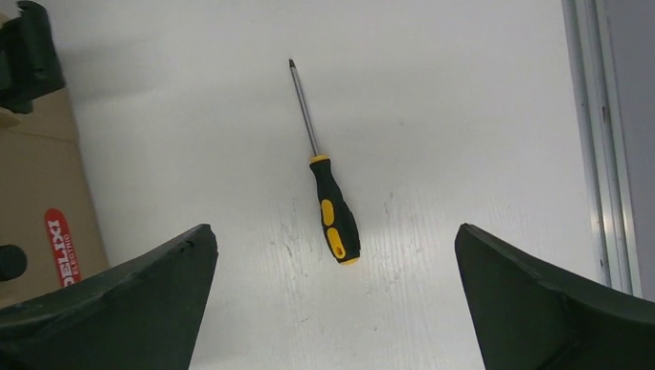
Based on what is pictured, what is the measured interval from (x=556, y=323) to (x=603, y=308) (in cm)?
1.2

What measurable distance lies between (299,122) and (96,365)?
1.092 feet

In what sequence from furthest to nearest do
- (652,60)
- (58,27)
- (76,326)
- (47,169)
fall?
(58,27) → (652,60) → (47,169) → (76,326)

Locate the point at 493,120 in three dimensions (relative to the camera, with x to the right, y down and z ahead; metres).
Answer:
(0.160, -0.062, 0.390)

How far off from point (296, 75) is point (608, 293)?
0.349m

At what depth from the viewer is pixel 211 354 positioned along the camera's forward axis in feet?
1.307

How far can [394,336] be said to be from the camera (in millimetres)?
392

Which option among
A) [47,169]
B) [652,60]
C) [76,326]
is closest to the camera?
[76,326]

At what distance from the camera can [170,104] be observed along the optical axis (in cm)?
40.1

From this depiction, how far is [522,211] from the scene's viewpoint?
1.275ft

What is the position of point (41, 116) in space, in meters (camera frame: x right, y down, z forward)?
(-0.240, -0.058, 0.352)

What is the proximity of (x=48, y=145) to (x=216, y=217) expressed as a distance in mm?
152

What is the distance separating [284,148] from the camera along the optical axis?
0.397 m

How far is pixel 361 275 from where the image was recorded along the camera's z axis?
393 mm

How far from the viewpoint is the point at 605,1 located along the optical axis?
41.5cm

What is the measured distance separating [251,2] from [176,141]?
0.501ft

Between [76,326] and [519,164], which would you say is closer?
[76,326]

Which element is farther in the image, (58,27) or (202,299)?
(58,27)

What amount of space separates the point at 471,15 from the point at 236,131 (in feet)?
0.833

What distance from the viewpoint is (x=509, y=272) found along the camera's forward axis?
102 mm

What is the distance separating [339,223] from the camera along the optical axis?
36.7 cm

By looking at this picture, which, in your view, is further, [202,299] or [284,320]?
[284,320]

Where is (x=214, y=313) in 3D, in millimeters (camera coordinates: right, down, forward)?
(-108, 122, 399)
